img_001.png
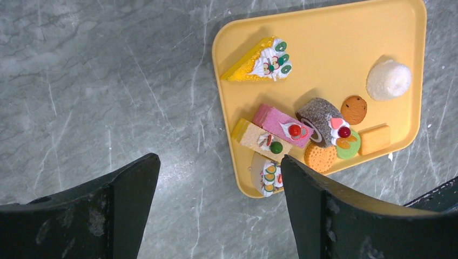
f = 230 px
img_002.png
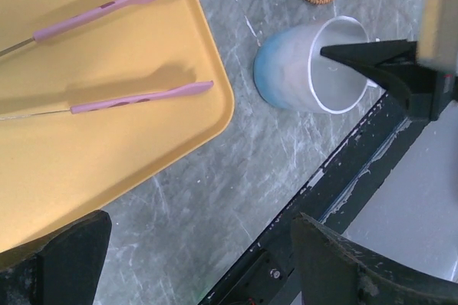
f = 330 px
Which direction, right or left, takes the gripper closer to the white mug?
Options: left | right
right
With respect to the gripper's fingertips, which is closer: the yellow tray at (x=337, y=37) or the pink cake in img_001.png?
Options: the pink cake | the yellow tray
the pink cake
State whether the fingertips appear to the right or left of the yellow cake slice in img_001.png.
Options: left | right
left
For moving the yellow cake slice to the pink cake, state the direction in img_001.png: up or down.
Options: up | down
down
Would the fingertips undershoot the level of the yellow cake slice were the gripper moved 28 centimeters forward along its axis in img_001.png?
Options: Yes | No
No
